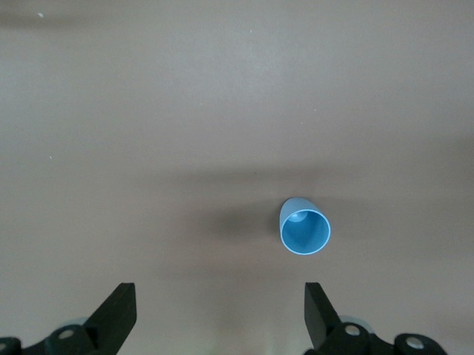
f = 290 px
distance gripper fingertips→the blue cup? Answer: Around 38.6 cm
